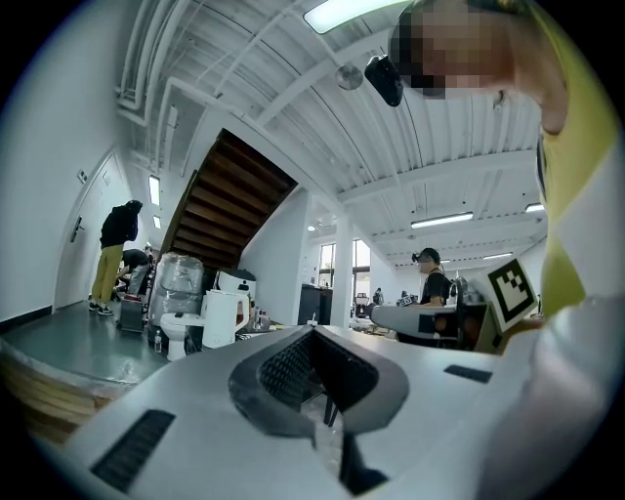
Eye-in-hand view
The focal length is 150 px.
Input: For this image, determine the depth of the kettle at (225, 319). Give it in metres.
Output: 0.591 m
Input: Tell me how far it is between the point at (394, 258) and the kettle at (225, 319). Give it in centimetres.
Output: 512.5 cm
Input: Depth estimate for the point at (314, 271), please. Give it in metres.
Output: 4.860 m
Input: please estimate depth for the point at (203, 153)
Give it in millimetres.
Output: 1487 mm
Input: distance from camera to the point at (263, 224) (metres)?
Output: 2.455 m
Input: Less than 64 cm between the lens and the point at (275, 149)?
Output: nope
